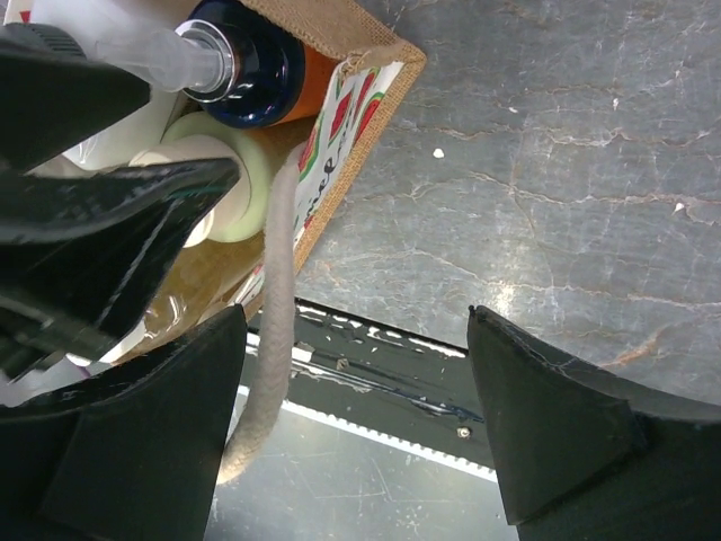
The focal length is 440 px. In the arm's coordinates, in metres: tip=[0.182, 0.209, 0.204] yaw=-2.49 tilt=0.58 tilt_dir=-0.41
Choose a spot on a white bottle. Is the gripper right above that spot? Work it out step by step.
White bottle: pixel (91, 21)
Going straight down, the gripper lands at: (437, 198)
Error right in the image ≈ -0.114 m
Error up in the image ≈ 0.097 m
Image right, in the arm's axes = (cos(yaw), sin(yaw)) = (cos(-2.49), sin(-2.49)) = (-0.795, -0.606)
Image up, in the arm's axes = (-sin(yaw), cos(yaw)) = (0.606, -0.795)
Move = error right · image right + error up · image up = -0.114 · (-0.795, -0.606) + 0.097 · (0.606, -0.795) = (0.149, -0.008) m
Target = tip + move = (0.182, 0.209) + (0.149, -0.008) = (0.331, 0.201) m
Length of the move = √(0.149² + (-0.008)²) = 0.149 m
Lined up (within 0.02 m)? 0.149 ≥ 0.02, so no
